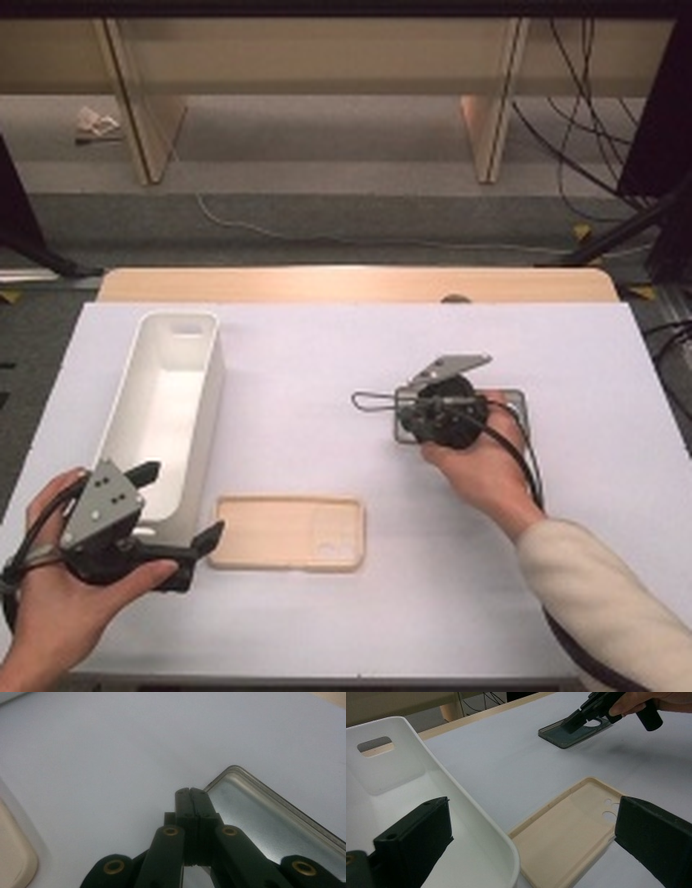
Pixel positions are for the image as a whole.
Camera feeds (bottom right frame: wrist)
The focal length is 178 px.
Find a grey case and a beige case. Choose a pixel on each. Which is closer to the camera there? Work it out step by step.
Grey case: at (550, 735), depth ≈ 36.8 cm
Beige case: at (566, 835), depth ≈ 21.0 cm
Comparison: 21.0 < 36.8
Closer to the camera: beige case
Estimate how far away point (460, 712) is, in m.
1.666
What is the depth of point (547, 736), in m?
0.366
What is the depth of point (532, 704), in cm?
51.5
